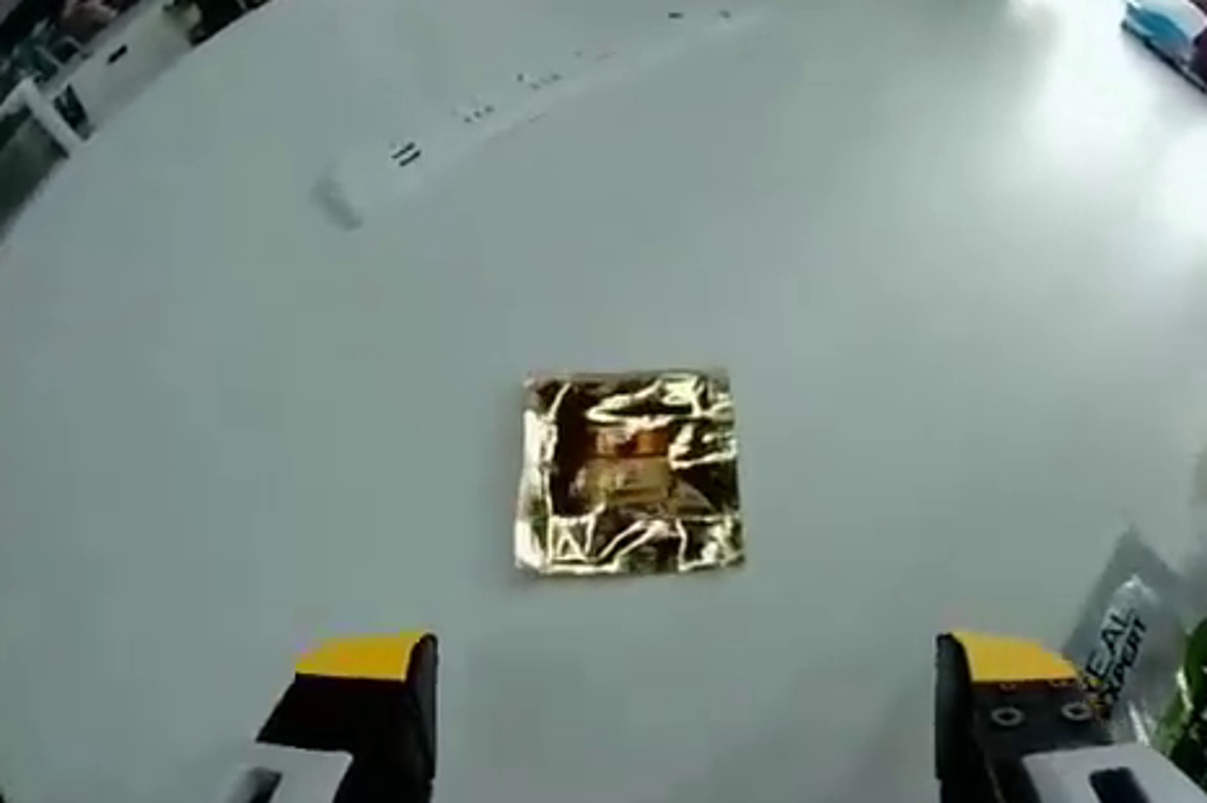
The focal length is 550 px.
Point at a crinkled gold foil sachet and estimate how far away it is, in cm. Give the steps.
Pixel: (633, 472)
Opposite edges: (518, 479), (738, 468)
Span in the image = sqrt((738 - 518)**2 + (479 - 468)**2) = 220 px
True span ~ 6.4 cm
Distance = focal length * true span / span in the image = 550 * 6.4 / 220 = 16.0 cm
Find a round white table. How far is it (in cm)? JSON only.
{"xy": [617, 135], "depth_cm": 22.9}
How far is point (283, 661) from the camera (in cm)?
12.2
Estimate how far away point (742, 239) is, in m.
0.20
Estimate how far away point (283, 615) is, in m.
0.13
